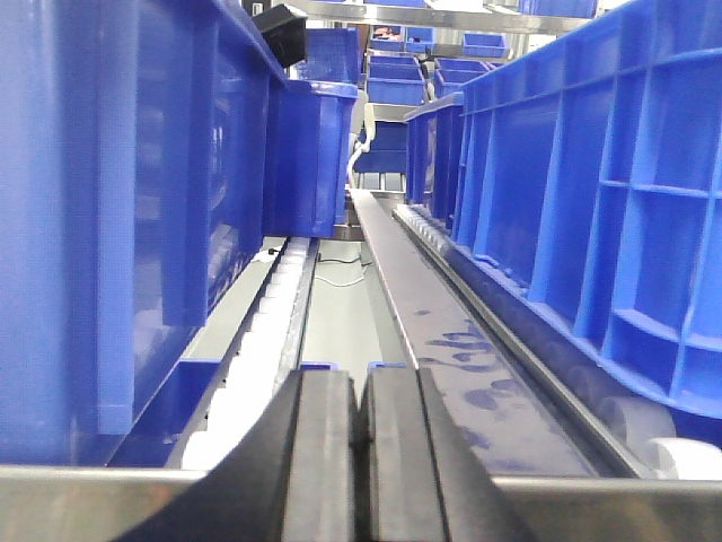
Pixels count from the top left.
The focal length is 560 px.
> Depth ordering question: the track @ column 452, row 339 in front of the point at column 544, row 506 relative to the camera?
(1) Yes
(2) No
(2)
> The point at column 596, row 84 and the point at column 226, row 440: which is further from the camera?
(1) the point at column 226, row 440
(2) the point at column 596, row 84
(2)
> Please determine how far apart the point at column 544, row 506 and the track @ column 452, row 339 are.
(1) 151 mm
(2) 89 mm
(1)
> Which of the flanking crates @ column 610, row 226 and the point at column 693, row 359 is at the front, depth-wise?
(1) the flanking crates @ column 610, row 226
(2) the point at column 693, row 359
(2)
> Next, the distance between the point at column 692, row 153 and the flanking crates @ column 610, row 226.
(1) 26 mm
(2) 101 mm
(3) 51 mm
(4) 13 mm
(3)
> depth from camera for the point at column 702, row 45
(1) 204 mm
(2) 145 mm
(1)
